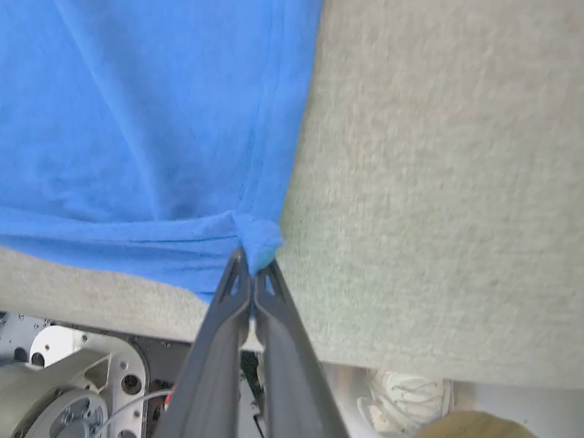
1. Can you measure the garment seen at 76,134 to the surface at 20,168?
Approximately 1.4 inches.
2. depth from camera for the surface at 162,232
Approximately 4.8 inches.
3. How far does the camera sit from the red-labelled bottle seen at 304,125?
Not in the image.
